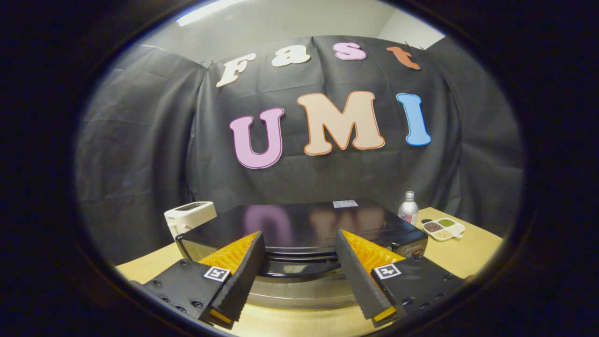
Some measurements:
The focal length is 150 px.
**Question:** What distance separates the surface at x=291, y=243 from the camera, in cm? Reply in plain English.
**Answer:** The distance from the camera to the surface at x=291, y=243 is 16.2 centimeters.

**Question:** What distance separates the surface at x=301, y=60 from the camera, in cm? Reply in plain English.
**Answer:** The distance from the camera to the surface at x=301, y=60 is 59.8 centimeters.

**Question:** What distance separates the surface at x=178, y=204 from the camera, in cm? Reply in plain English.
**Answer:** The distance from the camera to the surface at x=178, y=204 is 64.1 centimeters.

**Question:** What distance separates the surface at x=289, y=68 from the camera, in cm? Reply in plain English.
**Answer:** The distance from the camera to the surface at x=289, y=68 is 60.8 centimeters.

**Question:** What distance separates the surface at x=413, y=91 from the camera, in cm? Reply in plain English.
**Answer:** The distance from the camera to the surface at x=413, y=91 is 50.1 centimeters.

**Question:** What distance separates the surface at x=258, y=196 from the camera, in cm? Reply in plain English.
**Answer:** The distance from the camera to the surface at x=258, y=196 is 68.3 centimeters.

